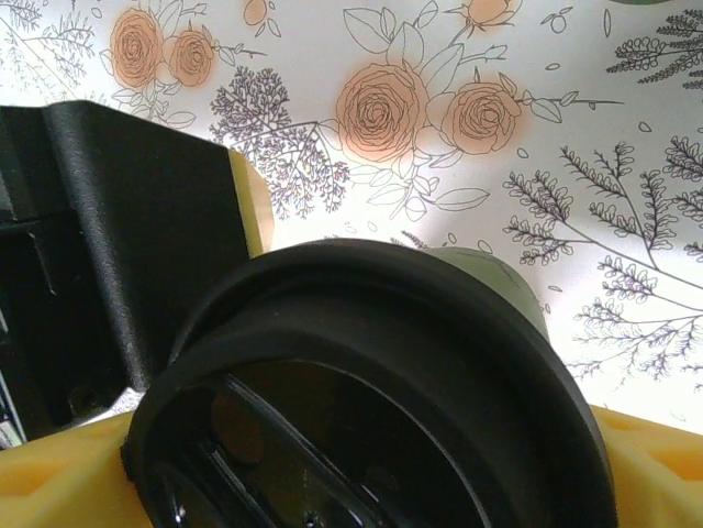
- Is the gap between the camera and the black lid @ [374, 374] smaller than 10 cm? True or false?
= True.
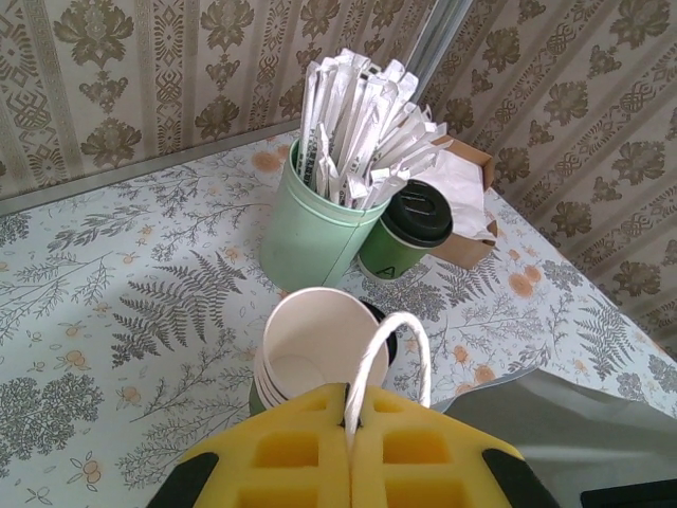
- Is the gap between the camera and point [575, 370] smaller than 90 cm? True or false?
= True.
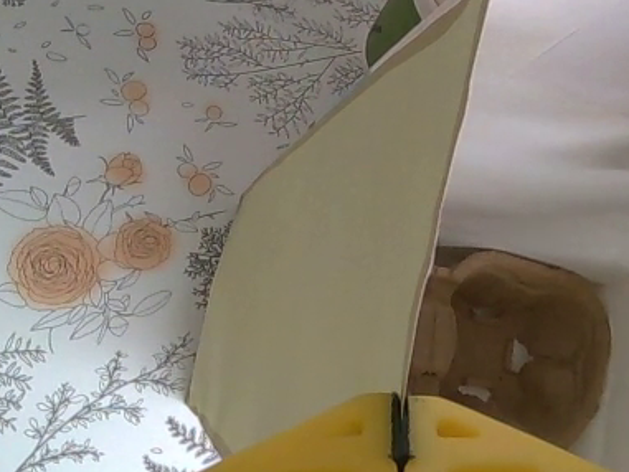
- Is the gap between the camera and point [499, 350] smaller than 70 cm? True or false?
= True.
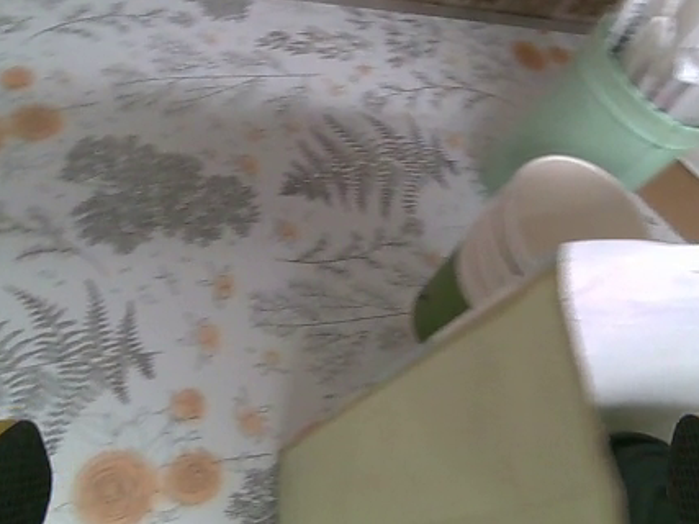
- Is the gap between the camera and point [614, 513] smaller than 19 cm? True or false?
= True.
